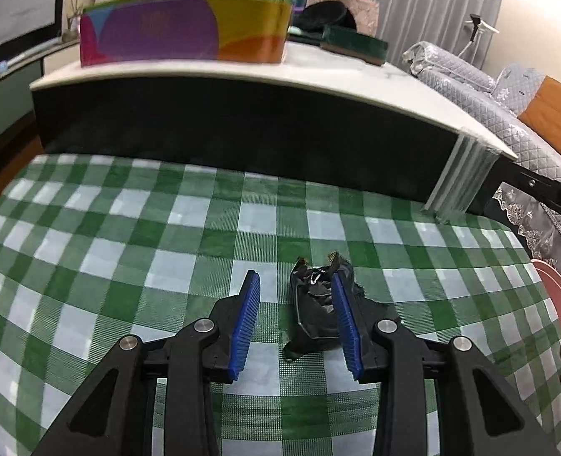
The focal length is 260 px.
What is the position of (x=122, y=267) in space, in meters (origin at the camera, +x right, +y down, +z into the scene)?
(-0.112, 0.029, 0.155)

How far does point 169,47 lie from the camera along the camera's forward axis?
181 millimetres

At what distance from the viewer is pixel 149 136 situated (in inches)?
8.30

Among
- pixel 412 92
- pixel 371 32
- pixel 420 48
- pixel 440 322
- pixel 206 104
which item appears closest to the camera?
pixel 440 322

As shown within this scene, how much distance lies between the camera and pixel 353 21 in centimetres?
45.2

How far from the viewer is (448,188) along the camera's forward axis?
8.68 inches

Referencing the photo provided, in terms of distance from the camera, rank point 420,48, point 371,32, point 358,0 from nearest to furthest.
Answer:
point 358,0 < point 371,32 < point 420,48

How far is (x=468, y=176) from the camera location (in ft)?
0.655

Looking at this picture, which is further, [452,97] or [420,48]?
[420,48]

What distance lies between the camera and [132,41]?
17.1cm

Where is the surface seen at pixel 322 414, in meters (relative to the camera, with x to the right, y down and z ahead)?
(0.021, 0.104, 0.113)

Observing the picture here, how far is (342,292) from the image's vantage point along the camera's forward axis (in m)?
0.102

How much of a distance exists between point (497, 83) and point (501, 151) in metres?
1.846

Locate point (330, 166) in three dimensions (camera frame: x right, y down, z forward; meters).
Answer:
(0.046, -0.057, 0.230)

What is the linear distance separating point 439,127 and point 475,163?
0.175 ft

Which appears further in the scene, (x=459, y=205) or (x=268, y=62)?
(x=459, y=205)

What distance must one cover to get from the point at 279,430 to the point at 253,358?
46 millimetres

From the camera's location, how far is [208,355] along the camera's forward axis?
0.070 m

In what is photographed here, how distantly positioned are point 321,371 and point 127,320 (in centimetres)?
12.0

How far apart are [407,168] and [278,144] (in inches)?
5.01

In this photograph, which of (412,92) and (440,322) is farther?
(412,92)

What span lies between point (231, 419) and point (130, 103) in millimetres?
252

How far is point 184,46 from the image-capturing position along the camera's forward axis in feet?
0.596
